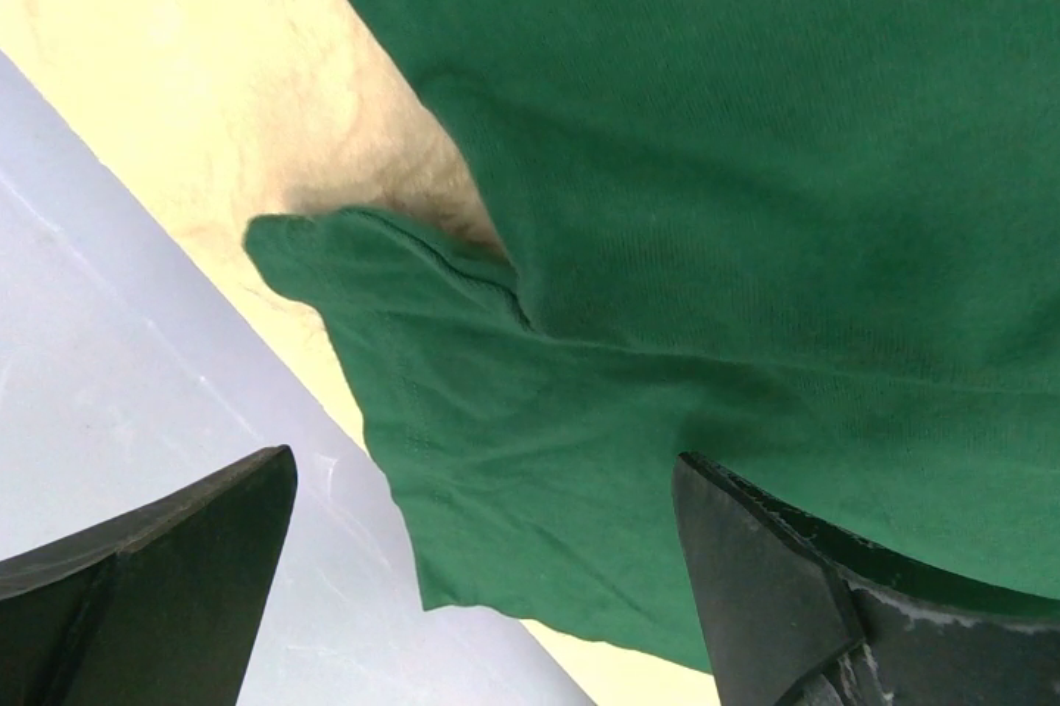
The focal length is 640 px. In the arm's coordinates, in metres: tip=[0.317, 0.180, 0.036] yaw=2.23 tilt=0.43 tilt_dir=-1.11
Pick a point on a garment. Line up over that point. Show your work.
Garment: pixel (803, 184)
Spot straight below the gripper: (514, 409)
Offset right in the picture ~ 0.047 m
Offset up in the picture ~ 0.072 m
Picture right, in the arm's axes = (cos(yaw), sin(yaw)) = (cos(2.23), sin(2.23)) = (-0.612, 0.790)
Picture up, in the arm's axes = (-sin(yaw), cos(yaw)) = (-0.790, -0.612)
Move = offset right * picture right + offset up * picture up = 0.047 * (-0.612, 0.790) + 0.072 * (-0.790, -0.612) = (-0.086, -0.007) m
Target = tip + move = (0.317, 0.180) + (-0.086, -0.007) = (0.231, 0.173) m
Length of the move = sqrt((-0.086)**2 + (-0.007)**2) = 0.086 m
Lined up before moving (within 0.02 m)? 0.086 >= 0.02, so no
